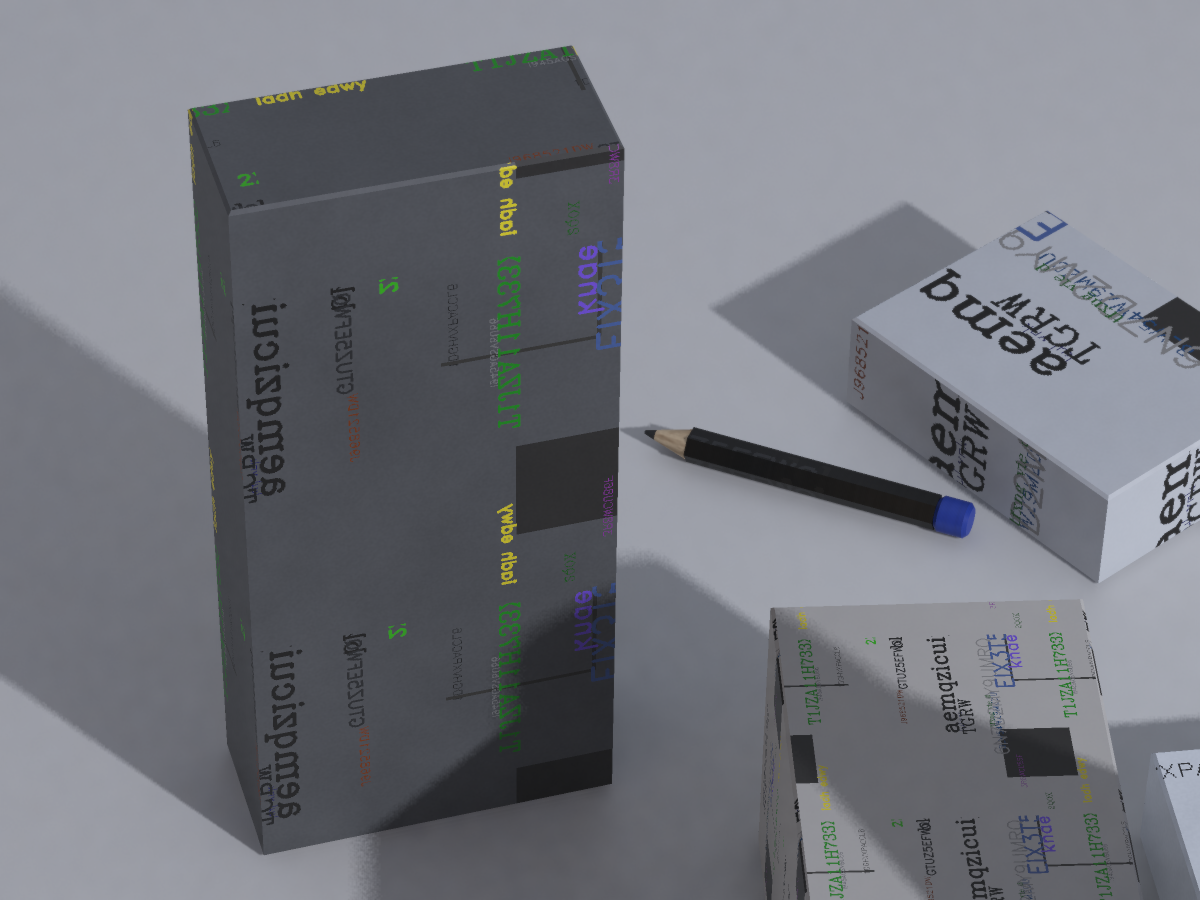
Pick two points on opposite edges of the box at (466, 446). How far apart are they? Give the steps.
Actual span ≈ 8.9 cm
Opposite edges: (210, 463), (618, 437)
Span in the image = √((618 - 210)² + (463 - 437)²) = 409 px
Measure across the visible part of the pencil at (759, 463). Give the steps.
Actual span ≈ 8.7 cm
Opposite edges: (644, 432), (972, 522)
Span in the image = √((972 - 644)² + (522 - 432)²) = 340 px
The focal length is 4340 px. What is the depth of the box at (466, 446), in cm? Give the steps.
Depth = focal length · actual span / span in the image = 4340 · 8.9 / 409 = 94.4 cm
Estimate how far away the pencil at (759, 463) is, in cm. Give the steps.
Depth = focal length · actual span / span in the image = 4340 · 8.7 / 340 = 111.1 cm
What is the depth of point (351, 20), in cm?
122.8
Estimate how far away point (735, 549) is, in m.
1.062
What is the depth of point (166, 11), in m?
1.230
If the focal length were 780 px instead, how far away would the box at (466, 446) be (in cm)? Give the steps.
Depth = focal length · actual span / span in the image = 780 · 8.9 / 409 = 17.0 cm
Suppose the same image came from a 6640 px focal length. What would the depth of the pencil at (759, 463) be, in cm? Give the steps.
Depth = focal length · actual span / span in the image = 6640 · 8.7 / 340 = 169.9 cm
